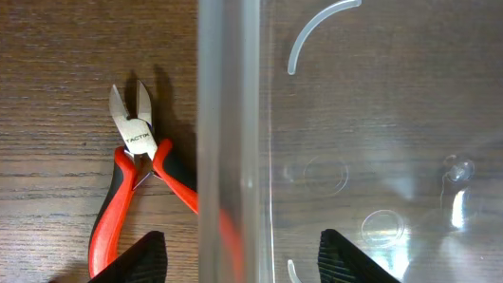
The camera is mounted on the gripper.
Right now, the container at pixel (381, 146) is 8.2 cm from the gripper tips.
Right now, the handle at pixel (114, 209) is 7.1 cm from the gripper tips.
